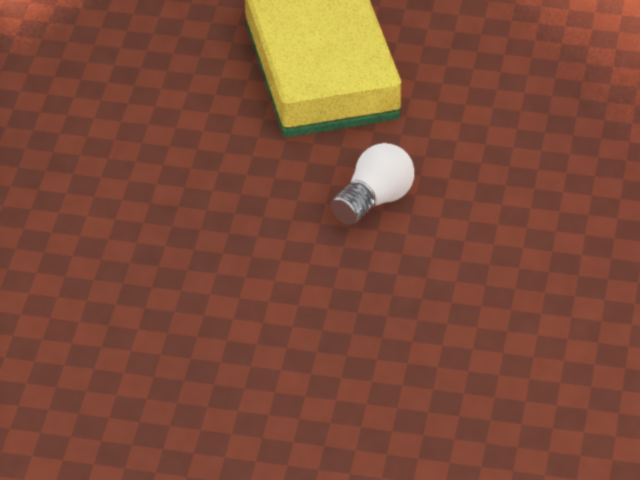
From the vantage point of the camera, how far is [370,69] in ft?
4.625

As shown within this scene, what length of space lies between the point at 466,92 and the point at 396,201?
0.307ft

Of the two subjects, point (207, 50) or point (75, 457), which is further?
point (207, 50)

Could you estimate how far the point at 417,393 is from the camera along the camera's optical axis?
127.9 centimetres

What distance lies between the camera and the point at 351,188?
1351 millimetres

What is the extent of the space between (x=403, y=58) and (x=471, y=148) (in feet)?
0.266

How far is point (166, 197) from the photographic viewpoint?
138.0 cm

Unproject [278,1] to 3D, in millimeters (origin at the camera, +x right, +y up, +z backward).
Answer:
(-23, 129, -1452)

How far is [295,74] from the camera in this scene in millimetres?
1408

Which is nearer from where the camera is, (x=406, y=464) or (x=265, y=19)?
(x=406, y=464)

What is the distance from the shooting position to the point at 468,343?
51.26 inches

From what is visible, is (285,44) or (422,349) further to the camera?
(285,44)

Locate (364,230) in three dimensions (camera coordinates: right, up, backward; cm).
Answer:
(2.3, 0.5, -136.0)

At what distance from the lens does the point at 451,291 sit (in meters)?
1.328

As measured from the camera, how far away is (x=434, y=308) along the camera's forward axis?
4.329ft

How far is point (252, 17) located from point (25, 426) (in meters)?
0.296

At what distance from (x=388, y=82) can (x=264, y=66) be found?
7.4 centimetres
